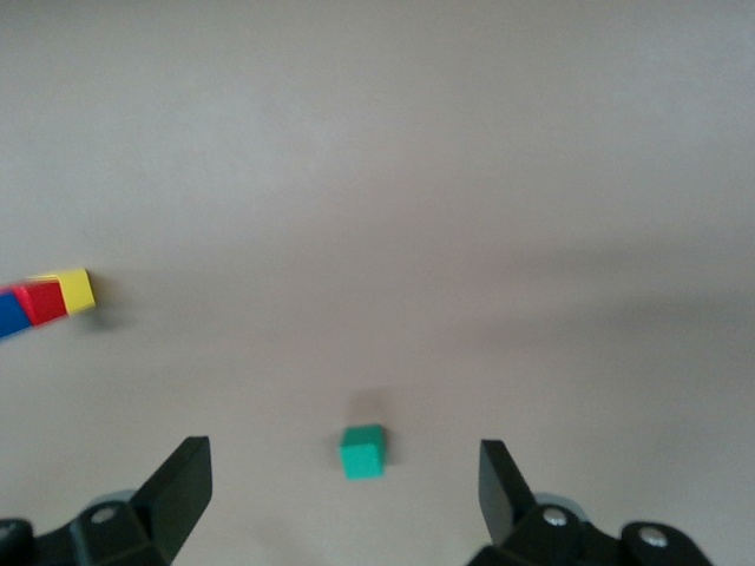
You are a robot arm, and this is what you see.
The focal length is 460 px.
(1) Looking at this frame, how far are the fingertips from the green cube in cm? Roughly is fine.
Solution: 44
